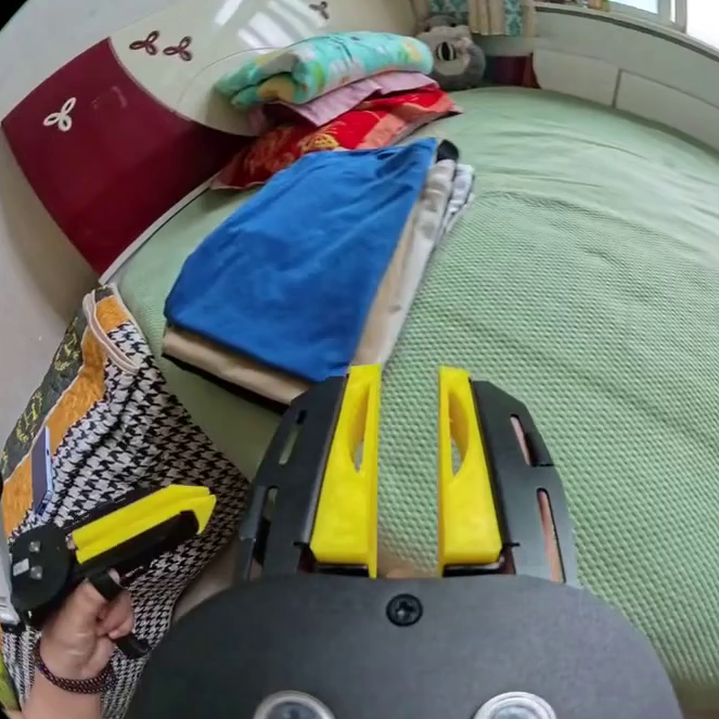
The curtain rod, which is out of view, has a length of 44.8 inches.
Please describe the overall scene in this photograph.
The photograph shows a bed with a textured green cover, on which a stack of folded clothing lies with a blue item on top. Folded bedding and a grey plush toy rest near a cream and dark red headboard. In the foreground is a black gripper with yellow jaws, and at the lower left a hand holds a similar device.
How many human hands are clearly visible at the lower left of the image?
One human hand is clearly visible there.
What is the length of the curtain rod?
The curtain rod is 44.8 inches long.
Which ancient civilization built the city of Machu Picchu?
Machu Picchu was built by the Inca civilization.
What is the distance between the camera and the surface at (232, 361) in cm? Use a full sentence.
In this image, the depth of the surface at (232, 361) is roughly 27.4 cm.
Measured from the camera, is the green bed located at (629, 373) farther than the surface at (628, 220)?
no
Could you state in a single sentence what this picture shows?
The picture shows a black and yellow gripper positioned over a green-covered bed that holds a stack of folded clothes and bedding.
